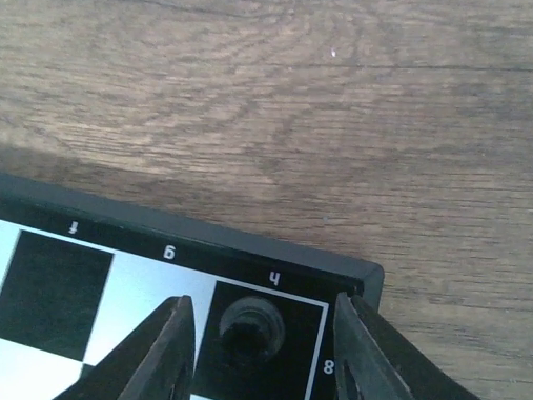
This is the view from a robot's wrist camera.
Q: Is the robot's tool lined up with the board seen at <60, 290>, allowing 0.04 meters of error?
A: No.
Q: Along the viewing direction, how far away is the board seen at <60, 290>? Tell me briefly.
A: Roughly 0.121 meters from the viewpoint.
